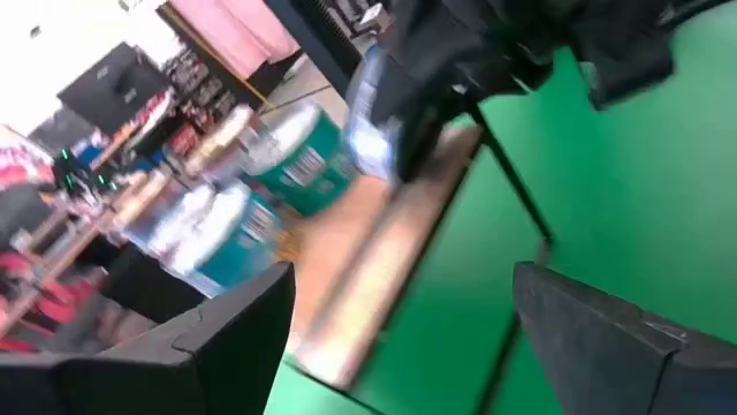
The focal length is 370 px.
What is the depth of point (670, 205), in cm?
29.8
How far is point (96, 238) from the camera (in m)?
2.907
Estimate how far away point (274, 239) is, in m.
0.291
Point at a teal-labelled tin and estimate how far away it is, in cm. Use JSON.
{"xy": [301, 166], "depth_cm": 30.7}
